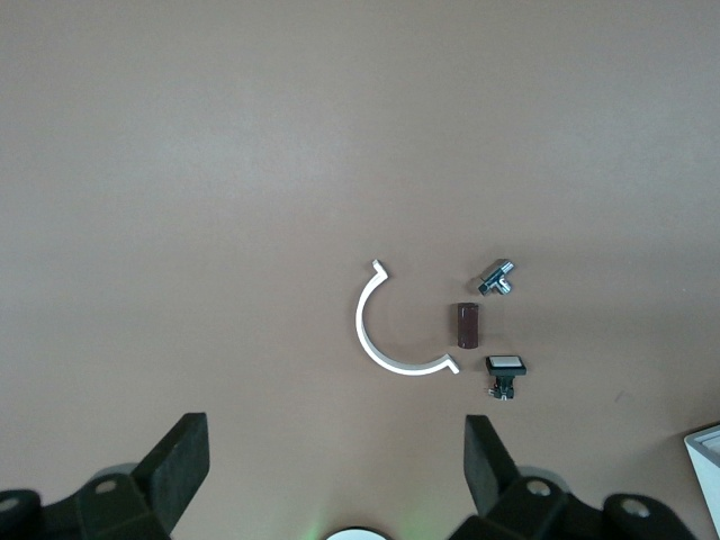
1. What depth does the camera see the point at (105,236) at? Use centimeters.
~64.6 cm.
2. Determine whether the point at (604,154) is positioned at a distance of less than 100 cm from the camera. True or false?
True.
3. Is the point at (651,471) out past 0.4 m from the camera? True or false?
True.
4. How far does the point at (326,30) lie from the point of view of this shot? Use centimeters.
~57.4 cm.
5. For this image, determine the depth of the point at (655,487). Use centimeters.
~66.0 cm.
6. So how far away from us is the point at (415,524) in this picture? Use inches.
~27.6 in.
